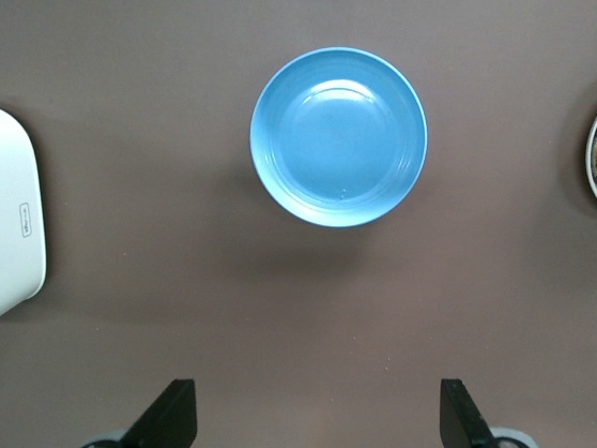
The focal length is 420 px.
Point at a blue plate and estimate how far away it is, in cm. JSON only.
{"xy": [339, 136], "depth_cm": 48.4}
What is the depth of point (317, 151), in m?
0.488
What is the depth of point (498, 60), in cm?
47.5
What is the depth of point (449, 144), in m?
0.502
